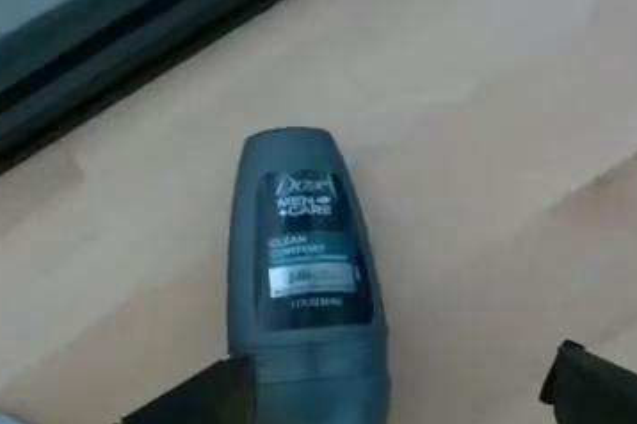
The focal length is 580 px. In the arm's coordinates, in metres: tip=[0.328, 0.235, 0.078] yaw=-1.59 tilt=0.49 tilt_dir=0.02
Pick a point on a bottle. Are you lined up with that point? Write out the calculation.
Bottle: pixel (305, 316)
Spot straight below the gripper: (390, 363)
Gap right in the image ≈ -0.022 m
Gap up in the image ≈ 0.012 m
Image right, in the arm's axes = (cos(yaw), sin(yaw)) = (cos(-1.59), sin(-1.59)) = (-0.019, -1.000)
Image up, in the arm's axes = (-sin(yaw), cos(yaw)) = (1.000, -0.019)
Move = gap right × image right + gap up × image up = -0.022 × (-0.019, -1.000) + 0.012 × (1.000, -0.019) = (0.012, 0.022) m
Target = tip + move = (0.328, 0.235) + (0.012, 0.022) = (0.340, 0.257) m
Length of the move = √(0.012² + 0.022²) = 0.025 m
Lined up (within 0.02 m)? 0.025 ≥ 0.02, so no
